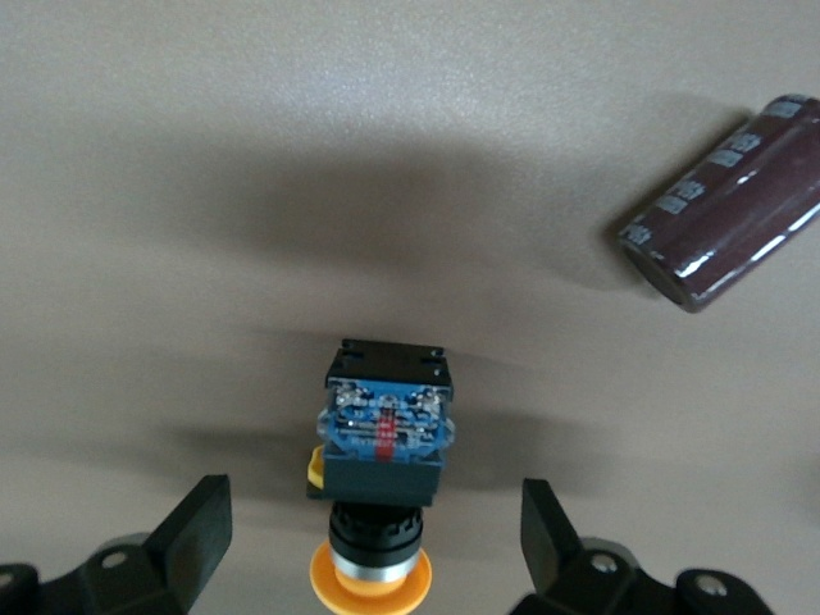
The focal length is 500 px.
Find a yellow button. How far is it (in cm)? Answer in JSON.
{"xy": [381, 481], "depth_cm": 13.9}
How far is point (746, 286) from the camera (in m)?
0.15
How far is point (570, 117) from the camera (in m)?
0.14
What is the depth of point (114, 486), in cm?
17.1
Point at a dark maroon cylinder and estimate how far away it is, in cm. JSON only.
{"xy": [723, 199], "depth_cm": 12.1}
